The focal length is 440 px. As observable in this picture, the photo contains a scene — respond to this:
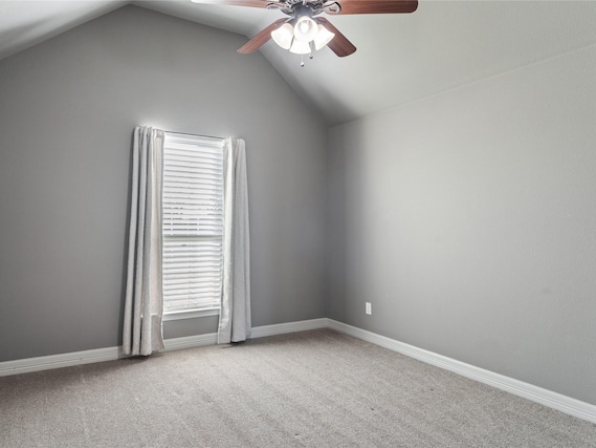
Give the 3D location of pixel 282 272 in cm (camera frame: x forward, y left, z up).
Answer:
(505, 18, -56)

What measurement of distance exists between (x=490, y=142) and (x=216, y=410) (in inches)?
114

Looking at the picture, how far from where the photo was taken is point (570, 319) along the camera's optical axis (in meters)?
3.05

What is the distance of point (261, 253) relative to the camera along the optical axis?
4912mm

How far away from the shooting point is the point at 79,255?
152 inches

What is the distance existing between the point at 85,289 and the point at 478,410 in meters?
3.33

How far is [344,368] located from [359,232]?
63.0 inches

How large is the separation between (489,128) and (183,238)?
9.75 feet

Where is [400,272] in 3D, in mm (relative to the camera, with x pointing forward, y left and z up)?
(4384, -1020, -480)

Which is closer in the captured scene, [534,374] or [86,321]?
[534,374]

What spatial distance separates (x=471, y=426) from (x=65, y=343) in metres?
3.31

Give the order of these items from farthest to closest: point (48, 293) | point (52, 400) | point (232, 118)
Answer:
1. point (232, 118)
2. point (48, 293)
3. point (52, 400)

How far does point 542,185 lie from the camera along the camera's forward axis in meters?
3.21

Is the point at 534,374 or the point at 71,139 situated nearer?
the point at 534,374

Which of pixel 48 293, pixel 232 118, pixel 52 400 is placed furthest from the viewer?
pixel 232 118

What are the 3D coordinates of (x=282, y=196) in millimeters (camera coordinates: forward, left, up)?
(5048, 183, 315)

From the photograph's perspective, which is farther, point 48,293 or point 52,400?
point 48,293

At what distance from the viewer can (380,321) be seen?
4.59 m

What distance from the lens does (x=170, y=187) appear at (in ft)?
14.2

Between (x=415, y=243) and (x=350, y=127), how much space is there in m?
1.61

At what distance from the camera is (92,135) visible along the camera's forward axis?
3.92 m

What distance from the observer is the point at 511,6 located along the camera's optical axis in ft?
9.72

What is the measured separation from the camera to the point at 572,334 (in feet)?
9.97
